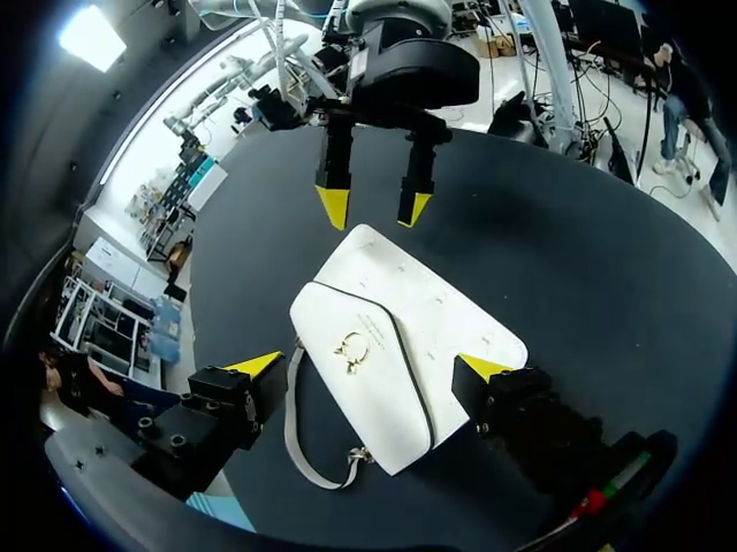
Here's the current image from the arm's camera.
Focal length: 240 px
Give the depth of the point at <276, 429> relative to the camera. In centimeters, please. Answer in a sentence.
It's roughly 25.1 centimeters from the lens.
Who's farther from the camera here, the point at <264, 408> or the point at <268, 165>? Answer in a sentence.
The point at <268, 165> is further away.
Let me know the depth of the point at <311, 143>. In centimeters, please. Tell me briefly.
Roughly 67.0 centimeters from the viewpoint.
how far apart the point at <390, 237> and the point at <268, 165>
In centimeters, please. Tell me briefly.
Looks like 73.1 centimeters.
farther from camera: the point at <563, 359> or the point at <390, 237>? Answer in a sentence.
The point at <390, 237> is the more distant one.
i need the depth for the point at <485, 263>
In centimeters, please. Tell me briefly.
About 22.9 centimeters from the camera.
